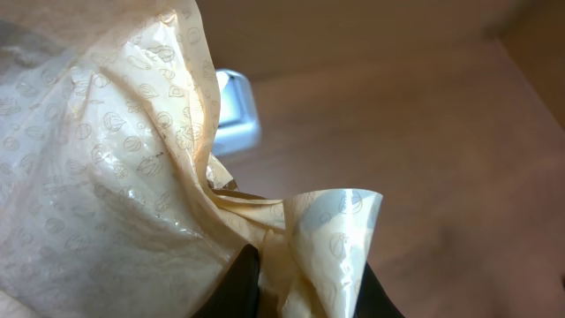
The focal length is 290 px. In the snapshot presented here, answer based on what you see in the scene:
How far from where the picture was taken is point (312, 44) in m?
0.550

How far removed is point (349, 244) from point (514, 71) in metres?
1.061

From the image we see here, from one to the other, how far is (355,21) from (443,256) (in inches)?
19.13

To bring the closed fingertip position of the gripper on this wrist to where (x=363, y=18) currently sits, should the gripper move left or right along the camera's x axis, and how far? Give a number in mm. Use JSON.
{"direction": "right", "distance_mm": 149}

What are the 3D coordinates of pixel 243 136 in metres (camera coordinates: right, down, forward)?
(-0.069, -0.040, 0.490)

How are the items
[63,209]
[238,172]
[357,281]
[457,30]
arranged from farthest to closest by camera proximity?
[457,30]
[238,172]
[63,209]
[357,281]

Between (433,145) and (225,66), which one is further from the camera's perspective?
(433,145)

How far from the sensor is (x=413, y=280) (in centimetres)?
53.1

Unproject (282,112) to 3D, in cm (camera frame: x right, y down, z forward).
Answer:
(-0.2, -9.8, 59.4)

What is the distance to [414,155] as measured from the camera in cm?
63.6

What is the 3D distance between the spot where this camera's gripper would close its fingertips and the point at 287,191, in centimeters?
44.0

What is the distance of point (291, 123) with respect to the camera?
589 mm

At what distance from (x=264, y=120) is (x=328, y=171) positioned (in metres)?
0.164

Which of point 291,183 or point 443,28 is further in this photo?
point 443,28

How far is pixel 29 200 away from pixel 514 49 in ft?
3.718

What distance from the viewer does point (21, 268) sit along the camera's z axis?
14.1cm

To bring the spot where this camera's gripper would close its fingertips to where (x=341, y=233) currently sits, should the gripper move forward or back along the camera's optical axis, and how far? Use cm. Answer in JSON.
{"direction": "back", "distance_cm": 2.8}

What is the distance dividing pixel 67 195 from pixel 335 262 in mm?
151

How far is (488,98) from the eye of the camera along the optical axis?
2.521ft

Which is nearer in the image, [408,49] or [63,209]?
[63,209]

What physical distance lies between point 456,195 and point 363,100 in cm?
29.4

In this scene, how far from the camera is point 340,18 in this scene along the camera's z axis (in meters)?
0.509

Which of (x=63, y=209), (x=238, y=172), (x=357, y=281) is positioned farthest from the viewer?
(x=238, y=172)

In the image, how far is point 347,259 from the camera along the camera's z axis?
6.5 cm

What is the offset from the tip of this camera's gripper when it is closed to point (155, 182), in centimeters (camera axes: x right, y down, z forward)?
(-7.0, -2.1, 6.4)

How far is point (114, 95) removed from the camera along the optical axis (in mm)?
153

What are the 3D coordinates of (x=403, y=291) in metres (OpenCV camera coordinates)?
(0.219, 0.241, 0.519)
